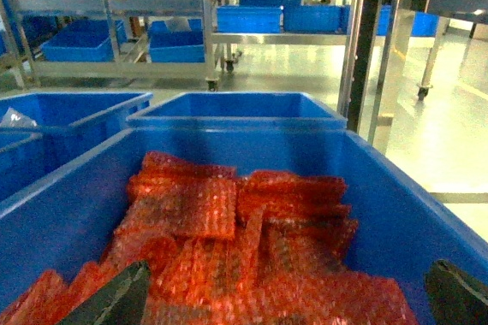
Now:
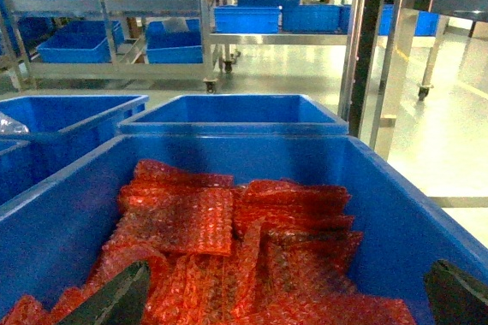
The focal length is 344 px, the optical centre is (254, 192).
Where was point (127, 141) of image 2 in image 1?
[134, 134]
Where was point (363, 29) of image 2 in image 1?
[361, 29]
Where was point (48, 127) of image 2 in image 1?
[56, 122]
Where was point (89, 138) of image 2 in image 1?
[97, 133]
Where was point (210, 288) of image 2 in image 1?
[215, 268]
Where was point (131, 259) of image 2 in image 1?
[141, 242]
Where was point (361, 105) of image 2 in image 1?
[360, 103]
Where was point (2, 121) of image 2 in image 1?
[12, 116]
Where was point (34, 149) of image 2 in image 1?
[46, 141]
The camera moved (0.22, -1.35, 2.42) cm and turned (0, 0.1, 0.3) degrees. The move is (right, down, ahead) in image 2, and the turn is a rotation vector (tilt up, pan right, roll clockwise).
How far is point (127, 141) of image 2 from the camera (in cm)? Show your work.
Same point in image 1: (134, 134)
Lens distortion: small
Corrected for the turn = (134, 134) rotated by (0, -0.1, -0.3) degrees = (133, 135)
Disparity in x = 133 − 127 = 6 px, too small to triangulate
Depth ≈ 49.4 cm
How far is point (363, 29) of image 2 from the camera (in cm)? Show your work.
Same point in image 1: (361, 29)
Lens distortion: small
Corrected for the turn = (361, 29) rotated by (0, -0.1, -0.3) degrees = (359, 29)
Disparity in x = 359 − 363 = -4 px, too small to triangulate
Depth ≈ 69.2 cm
